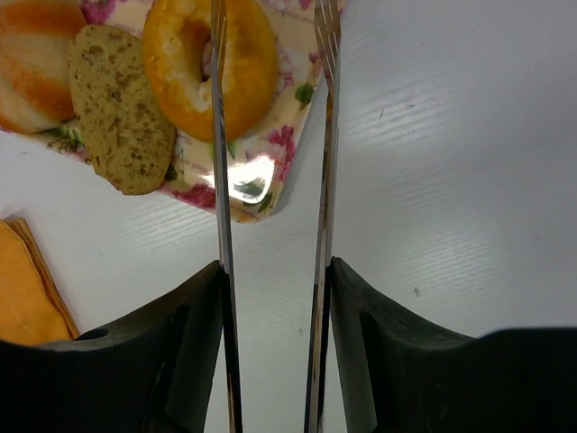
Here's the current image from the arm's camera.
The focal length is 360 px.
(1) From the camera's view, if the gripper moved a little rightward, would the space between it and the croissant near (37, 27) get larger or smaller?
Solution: larger
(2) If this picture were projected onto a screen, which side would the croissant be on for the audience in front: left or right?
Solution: left
